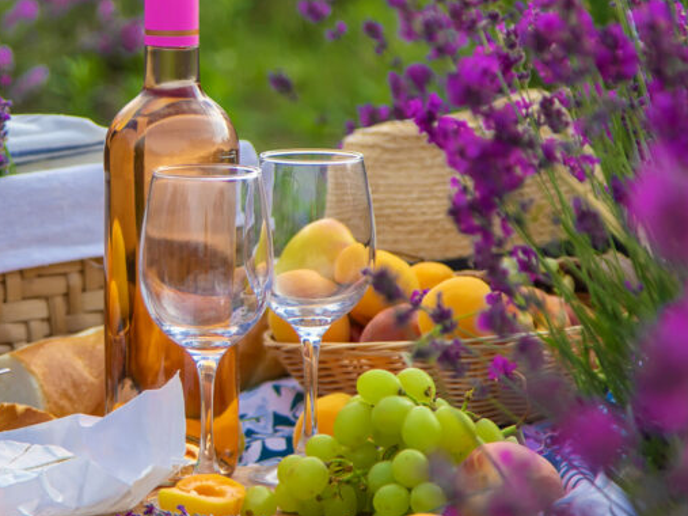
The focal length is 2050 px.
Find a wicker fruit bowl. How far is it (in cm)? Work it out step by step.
Position in the image: (445, 378)
Edge pixels: (265, 344), (554, 365)
Size in the image = √((554 − 265)² + (365 − 344)²) = 290 px
Real size ≈ 17.8 cm
Distance from the camera = focal length × real size ÷ size in the image = 2050 × 17.8 ÷ 290 = 125.8 cm
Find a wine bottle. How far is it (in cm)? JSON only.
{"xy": [129, 177], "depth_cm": 124.6}
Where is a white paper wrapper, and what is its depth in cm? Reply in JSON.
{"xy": [57, 489], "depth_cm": 113.0}
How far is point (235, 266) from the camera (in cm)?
112.5
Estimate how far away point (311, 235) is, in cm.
113.2
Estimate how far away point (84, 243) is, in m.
1.401
